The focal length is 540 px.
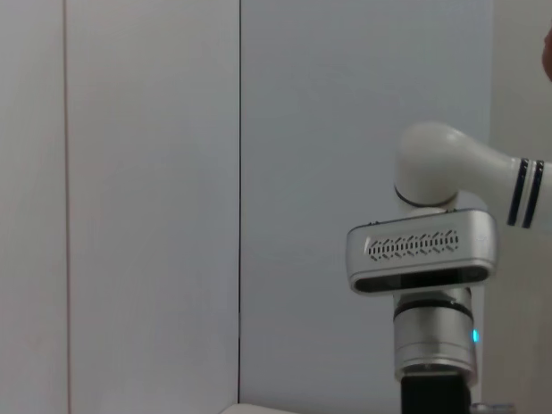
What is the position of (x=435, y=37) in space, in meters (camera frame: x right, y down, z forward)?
(0.232, -0.249, 0.804)

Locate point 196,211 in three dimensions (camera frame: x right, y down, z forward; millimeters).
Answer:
(-112, 6, 758)

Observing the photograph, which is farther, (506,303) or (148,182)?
(506,303)

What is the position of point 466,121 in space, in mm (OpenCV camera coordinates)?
(274, -123, 794)

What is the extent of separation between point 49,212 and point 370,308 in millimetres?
512

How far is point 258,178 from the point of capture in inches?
34.67

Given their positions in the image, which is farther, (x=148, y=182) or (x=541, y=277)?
(x=541, y=277)

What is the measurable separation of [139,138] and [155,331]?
0.236 metres

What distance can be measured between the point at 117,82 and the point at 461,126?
48.5cm

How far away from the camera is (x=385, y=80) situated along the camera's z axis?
825 millimetres

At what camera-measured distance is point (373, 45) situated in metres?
0.828

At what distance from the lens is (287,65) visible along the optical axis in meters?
0.864

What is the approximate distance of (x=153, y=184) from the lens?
2.156 feet

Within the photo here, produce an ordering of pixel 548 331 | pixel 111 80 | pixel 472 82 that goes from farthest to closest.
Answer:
pixel 548 331
pixel 472 82
pixel 111 80

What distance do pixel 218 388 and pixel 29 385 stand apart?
1.277ft

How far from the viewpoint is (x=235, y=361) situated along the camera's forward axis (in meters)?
0.882

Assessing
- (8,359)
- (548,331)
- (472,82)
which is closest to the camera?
(8,359)

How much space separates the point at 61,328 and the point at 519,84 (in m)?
1.535

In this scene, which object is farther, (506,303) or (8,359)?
(506,303)

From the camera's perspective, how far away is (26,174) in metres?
0.473

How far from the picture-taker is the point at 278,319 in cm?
87.8

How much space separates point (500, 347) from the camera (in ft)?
5.043

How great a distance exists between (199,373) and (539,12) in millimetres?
1473
